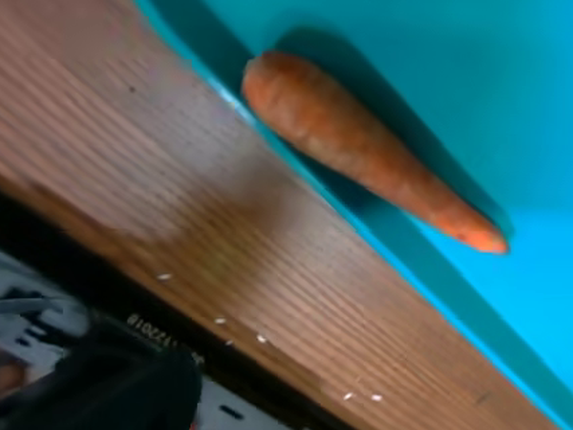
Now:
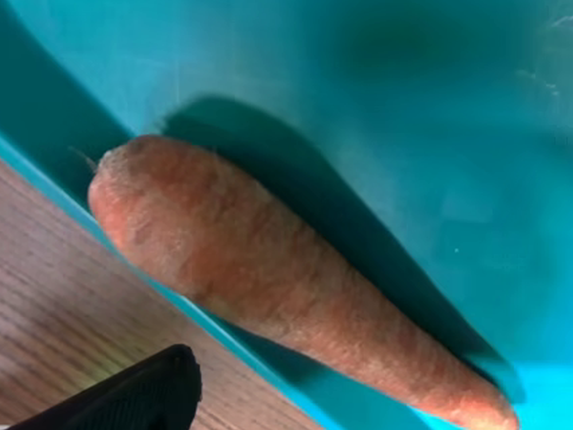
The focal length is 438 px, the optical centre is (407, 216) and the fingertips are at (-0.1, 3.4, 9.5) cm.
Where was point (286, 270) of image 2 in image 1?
[351, 123]
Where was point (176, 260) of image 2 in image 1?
[292, 115]
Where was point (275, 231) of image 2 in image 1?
[343, 101]
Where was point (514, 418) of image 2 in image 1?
[505, 243]
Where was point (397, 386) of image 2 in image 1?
[420, 204]
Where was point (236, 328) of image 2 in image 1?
[319, 166]
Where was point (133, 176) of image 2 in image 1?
[268, 69]
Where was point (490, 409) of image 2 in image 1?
[485, 230]
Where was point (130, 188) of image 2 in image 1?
[267, 75]
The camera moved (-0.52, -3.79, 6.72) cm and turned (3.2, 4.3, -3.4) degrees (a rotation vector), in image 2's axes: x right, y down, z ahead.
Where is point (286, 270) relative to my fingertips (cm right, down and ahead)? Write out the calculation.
In image 1: (351, 123)
Lens distortion: small
Without the rotation = (351, 123) rotated by (-3.2, -4.3, 3.4) degrees = (323, 143)
Parallax in y = 143 - 270 = -127 px
Pixels from centre = 143 - 216 = -73 px
Depth = (focal length · move down - pixels from centre · move ahead) / parallax = (438 · (-3.79) - (-73) · 6.72) / (-127) = (-1660.02 - (-490.56)) / (-127) = -1169.46 / (-127) = 9.2 cm
Right of the camera = (x - centre x) · depth / focal length = (286 - 407) · 9.2 / 438 = -2.5 cm
Down from the camera = (y - centre y) · depth / focal length = (270 - 216) · 9.2 / 438 = 1.1 cm
Offset = (right, down, depth) - fingertips = (-2.5, 1.1, 9.2) - (-0.1, 3.4, 9.5) = (-2.4, -2.3, -0.3) cm
Would closing now pinch that exact spot? no
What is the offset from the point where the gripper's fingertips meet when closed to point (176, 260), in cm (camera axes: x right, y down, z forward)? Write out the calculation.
In image 1: (292, 115)
Lens distortion: small
Without the rotation = (292, 115) rotated by (-3.2, -4.3, 3.4) degrees = (263, 131)
Parallax in y = 131 - 260 = -129 px
Pixels from centre = 131 - 216 = -85 px
Depth = (focal length · move down - pixels from centre · move ahead) / parallax = (438 · (-3.79) - (-85) · 6.72) / (-129) = (-1660.02 - (-571.2)) / (-129) = -1088.82 / (-129) = 8.4 cm
Right of the camera = (x - centre x) · depth / focal length = (176 - 407) · 8.4 / 438 = -4.4 cm
Down from the camera = (y - centre y) · depth / focal length = (260 - 216) · 8.4 / 438 = 0.8 cm
Offset = (right, down, depth) - fingertips = (-4.4, 0.8, 8.4) - (-0.1, 3.4, 9.5) = (-4.3, -2.6, -1.1) cm
Would closing now pinch that exact spot? no
